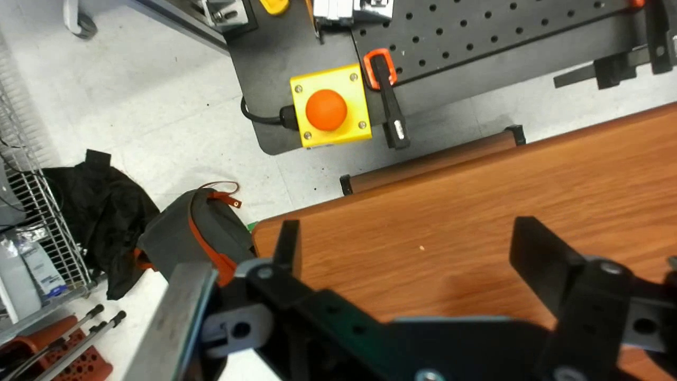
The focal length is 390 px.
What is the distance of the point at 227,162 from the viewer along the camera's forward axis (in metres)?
1.265

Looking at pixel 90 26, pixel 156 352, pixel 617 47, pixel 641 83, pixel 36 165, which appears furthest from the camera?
pixel 36 165

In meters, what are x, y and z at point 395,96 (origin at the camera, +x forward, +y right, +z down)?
(0.442, 0.065, -0.109)

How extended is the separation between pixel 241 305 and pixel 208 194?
1186mm

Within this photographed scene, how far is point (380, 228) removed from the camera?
0.452 m

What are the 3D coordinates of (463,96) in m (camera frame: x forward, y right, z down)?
(0.434, 0.139, -0.106)

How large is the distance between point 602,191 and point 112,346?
61.93 inches

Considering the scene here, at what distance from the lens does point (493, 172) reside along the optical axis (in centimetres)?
42.5

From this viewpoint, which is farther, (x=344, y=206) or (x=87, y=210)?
(x=87, y=210)

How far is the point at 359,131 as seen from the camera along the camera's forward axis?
39.9 centimetres

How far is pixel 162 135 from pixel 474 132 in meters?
0.993

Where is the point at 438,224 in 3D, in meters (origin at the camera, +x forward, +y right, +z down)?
(0.442, 0.114, 0.038)

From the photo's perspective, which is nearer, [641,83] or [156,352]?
[156,352]

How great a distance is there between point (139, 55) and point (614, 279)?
140.6 centimetres

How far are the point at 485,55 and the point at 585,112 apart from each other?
0.885 m

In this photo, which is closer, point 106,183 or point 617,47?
point 617,47

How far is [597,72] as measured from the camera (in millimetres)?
451

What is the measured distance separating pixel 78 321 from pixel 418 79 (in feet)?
4.874

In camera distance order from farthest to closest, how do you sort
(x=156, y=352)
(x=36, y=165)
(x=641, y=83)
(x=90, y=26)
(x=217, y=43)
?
(x=36, y=165) > (x=90, y=26) > (x=641, y=83) > (x=217, y=43) > (x=156, y=352)

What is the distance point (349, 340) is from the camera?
8.2 cm

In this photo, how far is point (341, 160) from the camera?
1218 millimetres

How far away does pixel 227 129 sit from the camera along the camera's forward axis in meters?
1.245

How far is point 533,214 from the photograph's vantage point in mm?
428
